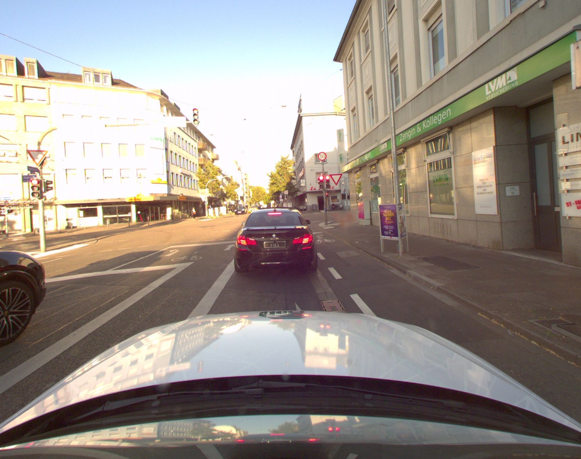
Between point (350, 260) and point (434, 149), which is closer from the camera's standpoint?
point (350, 260)

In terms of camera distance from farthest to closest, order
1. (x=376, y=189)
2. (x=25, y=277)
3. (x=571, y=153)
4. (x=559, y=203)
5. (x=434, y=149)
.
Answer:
1. (x=376, y=189)
2. (x=434, y=149)
3. (x=559, y=203)
4. (x=571, y=153)
5. (x=25, y=277)

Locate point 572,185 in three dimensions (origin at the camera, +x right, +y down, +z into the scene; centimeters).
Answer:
(478, -76, 496)

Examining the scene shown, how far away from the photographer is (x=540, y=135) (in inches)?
243

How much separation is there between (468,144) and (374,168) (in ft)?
25.2

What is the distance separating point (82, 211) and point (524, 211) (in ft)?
127

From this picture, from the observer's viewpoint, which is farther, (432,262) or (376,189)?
(376,189)

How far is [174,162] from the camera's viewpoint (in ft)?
129

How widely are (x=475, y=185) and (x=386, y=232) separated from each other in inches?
97.4

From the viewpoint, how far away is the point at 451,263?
5.89 meters

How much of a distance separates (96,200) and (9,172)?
28.7ft

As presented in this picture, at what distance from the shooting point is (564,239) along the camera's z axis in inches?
206

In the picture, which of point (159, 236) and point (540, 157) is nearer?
point (540, 157)

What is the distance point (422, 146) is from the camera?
9.51 metres

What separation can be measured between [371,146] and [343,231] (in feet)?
15.8

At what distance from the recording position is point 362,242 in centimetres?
954

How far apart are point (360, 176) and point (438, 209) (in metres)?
7.50

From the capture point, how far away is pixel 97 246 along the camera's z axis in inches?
514

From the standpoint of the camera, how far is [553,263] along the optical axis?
211 inches

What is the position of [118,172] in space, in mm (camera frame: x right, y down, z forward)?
(-20805, -6839, 32292)

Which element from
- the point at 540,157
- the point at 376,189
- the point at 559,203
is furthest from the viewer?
the point at 376,189

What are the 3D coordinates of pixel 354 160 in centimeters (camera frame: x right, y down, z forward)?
(360, -395, 1596)

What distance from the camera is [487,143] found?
6.70 m
